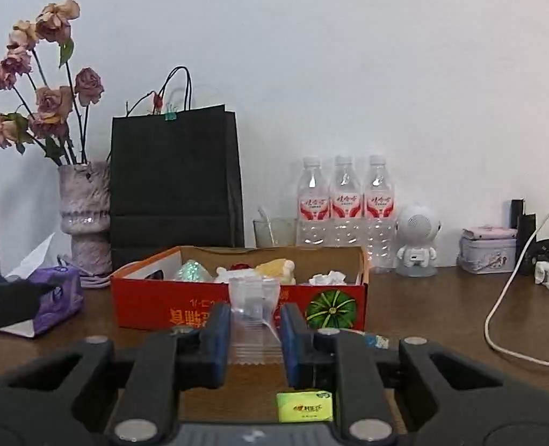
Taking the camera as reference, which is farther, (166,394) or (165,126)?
(165,126)

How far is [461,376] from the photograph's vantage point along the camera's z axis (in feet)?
0.249

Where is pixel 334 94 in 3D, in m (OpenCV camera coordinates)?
(0.120, -0.253, 0.757)

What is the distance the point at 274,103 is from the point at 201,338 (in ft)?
2.394

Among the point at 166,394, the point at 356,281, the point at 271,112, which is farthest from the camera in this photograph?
the point at 271,112

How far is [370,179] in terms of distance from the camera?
2.431 feet

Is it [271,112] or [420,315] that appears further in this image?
[271,112]

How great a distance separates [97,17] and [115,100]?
0.766 ft

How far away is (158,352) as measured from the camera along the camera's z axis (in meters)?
0.083

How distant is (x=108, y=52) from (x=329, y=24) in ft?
1.661

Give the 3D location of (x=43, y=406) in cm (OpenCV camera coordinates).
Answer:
(-3.9, 3.2, 5.6)

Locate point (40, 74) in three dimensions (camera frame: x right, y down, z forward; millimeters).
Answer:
(-596, -382, 848)

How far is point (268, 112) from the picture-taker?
78.2cm

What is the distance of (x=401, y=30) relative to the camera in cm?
71.8

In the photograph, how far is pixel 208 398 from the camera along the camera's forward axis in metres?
0.330

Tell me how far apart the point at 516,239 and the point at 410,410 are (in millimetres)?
727

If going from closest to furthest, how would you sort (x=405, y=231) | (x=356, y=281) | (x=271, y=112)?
(x=356, y=281) < (x=405, y=231) < (x=271, y=112)

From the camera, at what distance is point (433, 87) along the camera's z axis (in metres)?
0.723

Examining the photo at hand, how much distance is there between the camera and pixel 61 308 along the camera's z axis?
499 millimetres

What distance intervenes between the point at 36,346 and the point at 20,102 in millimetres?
743

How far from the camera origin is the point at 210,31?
77.9 centimetres

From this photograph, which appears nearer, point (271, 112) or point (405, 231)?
point (405, 231)

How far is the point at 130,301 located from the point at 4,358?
181mm
